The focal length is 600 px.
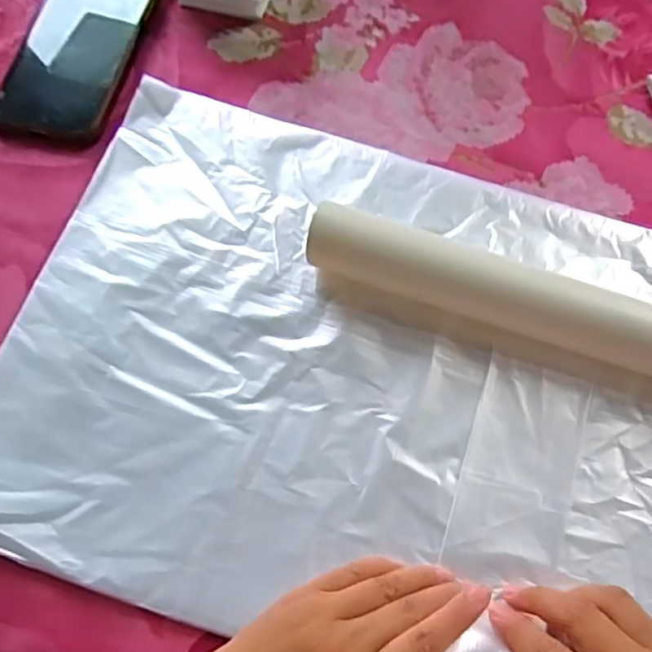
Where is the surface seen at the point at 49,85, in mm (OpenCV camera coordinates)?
(-175, -155, 463)

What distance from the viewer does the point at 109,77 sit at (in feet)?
1.520

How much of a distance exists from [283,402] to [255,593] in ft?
0.346

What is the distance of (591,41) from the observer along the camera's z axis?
43.3 cm

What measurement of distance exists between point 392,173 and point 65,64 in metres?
0.233

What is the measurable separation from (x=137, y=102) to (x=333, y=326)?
0.681 feet

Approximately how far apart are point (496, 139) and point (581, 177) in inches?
2.49

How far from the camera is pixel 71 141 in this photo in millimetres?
452

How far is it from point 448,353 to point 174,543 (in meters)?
0.185

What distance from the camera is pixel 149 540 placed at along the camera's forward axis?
33.8 centimetres

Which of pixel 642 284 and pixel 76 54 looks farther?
pixel 76 54

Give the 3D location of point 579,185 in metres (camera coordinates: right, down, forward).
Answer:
(0.172, -0.093, 0.389)

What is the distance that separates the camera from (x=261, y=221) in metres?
0.404

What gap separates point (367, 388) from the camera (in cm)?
35.0

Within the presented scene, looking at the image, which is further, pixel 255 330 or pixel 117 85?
pixel 117 85

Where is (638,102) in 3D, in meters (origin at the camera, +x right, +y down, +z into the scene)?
(0.223, -0.156, 0.408)

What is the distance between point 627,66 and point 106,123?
1.196 ft

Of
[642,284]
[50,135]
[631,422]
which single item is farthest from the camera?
[50,135]

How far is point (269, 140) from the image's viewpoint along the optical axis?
42.6 cm

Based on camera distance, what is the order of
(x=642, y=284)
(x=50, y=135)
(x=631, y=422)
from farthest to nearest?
1. (x=50, y=135)
2. (x=642, y=284)
3. (x=631, y=422)

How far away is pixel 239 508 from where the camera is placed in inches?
13.24

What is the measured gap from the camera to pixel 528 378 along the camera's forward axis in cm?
33.8
